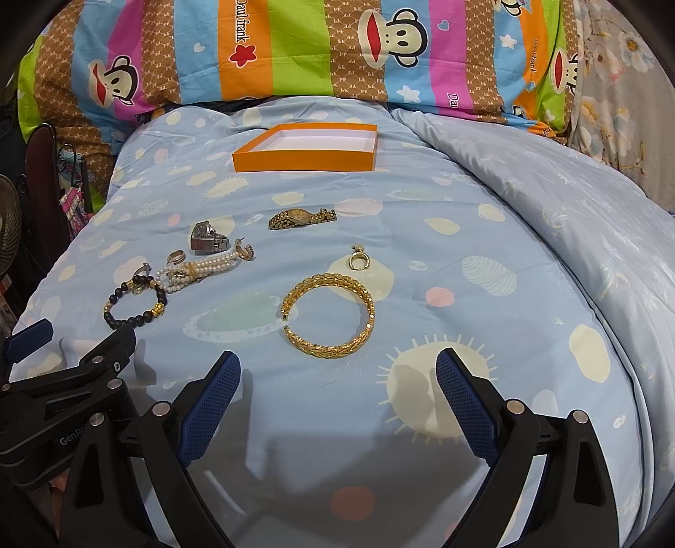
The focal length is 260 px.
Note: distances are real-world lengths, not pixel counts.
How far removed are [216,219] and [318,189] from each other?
0.388 feet

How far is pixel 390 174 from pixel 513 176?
6.77 inches

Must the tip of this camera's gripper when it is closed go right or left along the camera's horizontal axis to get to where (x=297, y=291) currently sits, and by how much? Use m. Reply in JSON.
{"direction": "left", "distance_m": 0.029}

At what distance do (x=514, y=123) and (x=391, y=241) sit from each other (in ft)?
2.614

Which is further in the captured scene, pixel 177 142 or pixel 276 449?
pixel 177 142

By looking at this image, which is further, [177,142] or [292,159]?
[177,142]

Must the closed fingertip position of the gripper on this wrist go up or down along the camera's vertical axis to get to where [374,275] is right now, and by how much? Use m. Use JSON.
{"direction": "up", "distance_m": 0.042}

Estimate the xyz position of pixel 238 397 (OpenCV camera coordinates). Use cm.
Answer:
(-5.3, 6.0, 12.2)

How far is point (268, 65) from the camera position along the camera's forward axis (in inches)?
18.11

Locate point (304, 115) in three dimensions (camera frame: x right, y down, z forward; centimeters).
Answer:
(-8.1, -39.0, 51.4)

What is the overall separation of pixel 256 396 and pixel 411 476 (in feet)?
0.286

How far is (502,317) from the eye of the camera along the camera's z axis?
15.3 cm

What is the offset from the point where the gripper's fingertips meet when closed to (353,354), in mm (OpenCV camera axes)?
(7, 3, 12)

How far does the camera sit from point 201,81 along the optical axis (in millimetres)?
449

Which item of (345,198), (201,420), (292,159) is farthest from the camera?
(292,159)

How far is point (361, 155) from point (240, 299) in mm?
244

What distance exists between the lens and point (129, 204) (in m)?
0.318

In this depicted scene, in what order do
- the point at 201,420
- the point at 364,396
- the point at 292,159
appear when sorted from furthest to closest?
the point at 292,159 > the point at 364,396 > the point at 201,420

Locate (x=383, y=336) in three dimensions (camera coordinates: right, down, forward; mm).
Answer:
(26, 31, 149)

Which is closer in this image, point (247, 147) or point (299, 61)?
point (247, 147)

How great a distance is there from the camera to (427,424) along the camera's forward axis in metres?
0.110

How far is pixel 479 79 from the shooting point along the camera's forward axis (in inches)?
20.68

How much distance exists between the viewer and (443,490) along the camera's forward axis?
0.280 feet

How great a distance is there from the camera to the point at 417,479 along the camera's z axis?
0.091 metres

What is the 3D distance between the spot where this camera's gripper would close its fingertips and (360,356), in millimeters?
16

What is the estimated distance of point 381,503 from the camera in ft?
0.276

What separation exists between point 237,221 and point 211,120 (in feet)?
1.655
